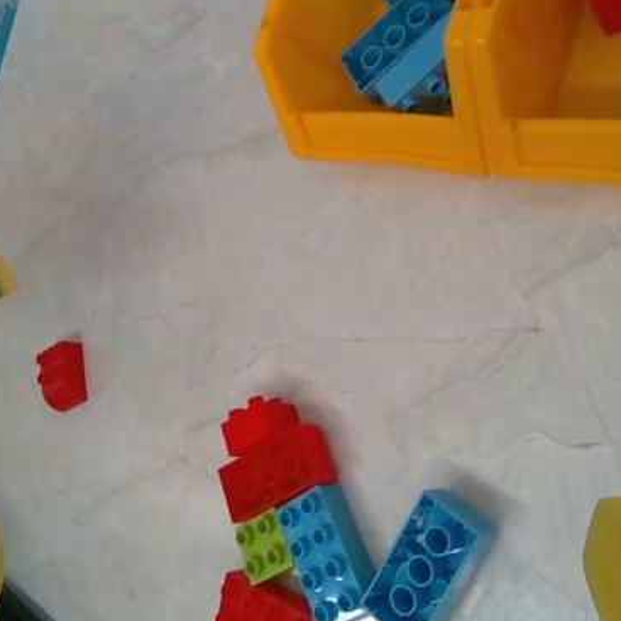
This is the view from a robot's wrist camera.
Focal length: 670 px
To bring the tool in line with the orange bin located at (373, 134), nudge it right.
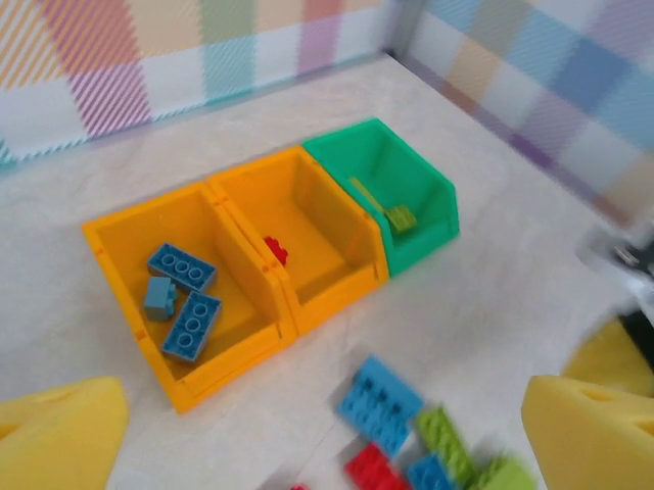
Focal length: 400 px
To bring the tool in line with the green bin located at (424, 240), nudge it right.
